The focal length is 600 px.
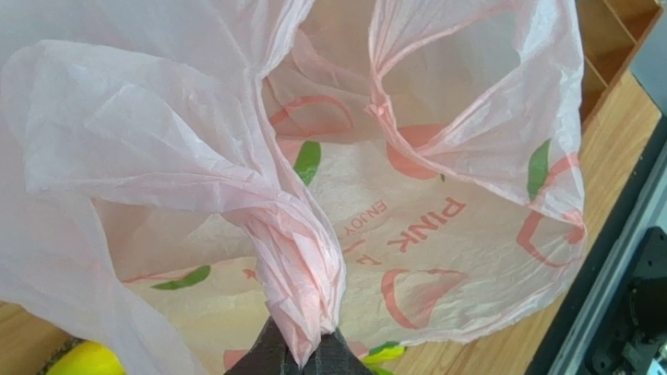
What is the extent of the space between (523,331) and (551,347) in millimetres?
42

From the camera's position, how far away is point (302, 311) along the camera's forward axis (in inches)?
4.48

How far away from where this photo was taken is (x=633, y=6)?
0.718 metres

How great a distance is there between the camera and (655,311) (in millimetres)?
588

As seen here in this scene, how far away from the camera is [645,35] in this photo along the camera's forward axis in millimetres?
684

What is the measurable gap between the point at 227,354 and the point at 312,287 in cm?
5.3

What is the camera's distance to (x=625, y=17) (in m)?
0.722

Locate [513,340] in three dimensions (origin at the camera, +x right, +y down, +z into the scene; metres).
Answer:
(0.163, 0.139, 0.541)

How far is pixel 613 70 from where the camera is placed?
0.656 metres

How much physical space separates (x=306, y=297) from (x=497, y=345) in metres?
0.458

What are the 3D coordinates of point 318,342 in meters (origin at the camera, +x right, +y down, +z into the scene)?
(-0.003, 0.030, 0.112)

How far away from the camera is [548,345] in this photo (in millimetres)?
566

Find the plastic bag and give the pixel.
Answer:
[123, 111]

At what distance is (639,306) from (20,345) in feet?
1.830

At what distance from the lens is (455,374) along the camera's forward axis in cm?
50.0
